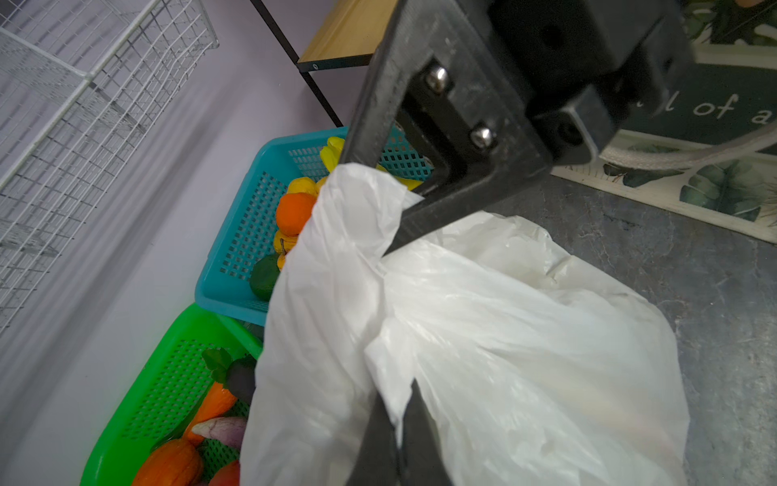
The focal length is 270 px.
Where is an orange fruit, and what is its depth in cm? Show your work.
Location: (295, 206)
Edge pixels: (285, 234), (300, 192)
Size in the image = sqrt((300 - 285)^2 + (234 - 192)^2) = 45 px
Real size ≈ 6.2 cm
Distance = focal length * real size / size in the image = 270 * 6.2 / 45 = 37.2 cm
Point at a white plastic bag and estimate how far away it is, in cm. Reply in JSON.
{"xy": [538, 353], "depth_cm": 11.2}
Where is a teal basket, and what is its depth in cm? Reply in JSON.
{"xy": [287, 159], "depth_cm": 45.9}
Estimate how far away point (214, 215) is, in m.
0.414
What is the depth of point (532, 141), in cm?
8.5
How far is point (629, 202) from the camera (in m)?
0.303
